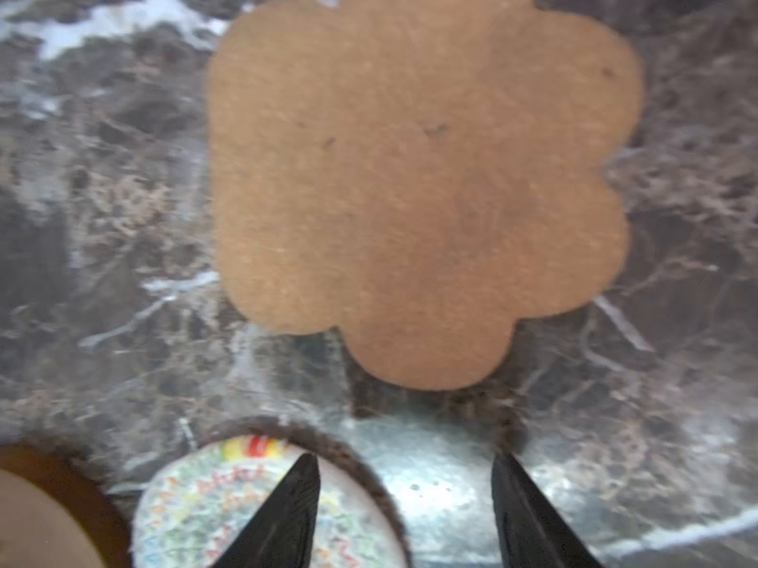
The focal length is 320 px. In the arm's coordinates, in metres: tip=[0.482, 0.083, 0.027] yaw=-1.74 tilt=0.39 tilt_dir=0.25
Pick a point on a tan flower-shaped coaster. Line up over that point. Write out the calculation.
Tan flower-shaped coaster: at (417, 128)
Spot straight below the gripper: (406, 444)
Gap right in the picture ≈ 0.004 m
Gap up in the picture ≈ 0.093 m
Picture right, in the arm's axes = (cos(yaw), sin(yaw)) = (cos(-1.74), sin(-1.74)) = (-0.168, -0.986)
Picture up, in the arm's axes = (-sin(yaw), cos(yaw)) = (0.986, -0.168)
Move = gap right · picture right + gap up · picture up = 0.004 · (-0.168, -0.986) + 0.093 · (0.986, -0.168) = (0.091, -0.020) m
Goal = tip + move = (0.482, 0.083) + (0.091, -0.020) = (0.573, 0.063) m
Length of the move = √(0.091² + (-0.020)²) = 0.093 m
Lined up already (within 0.02 m)? 0.093 ≥ 0.02, so no
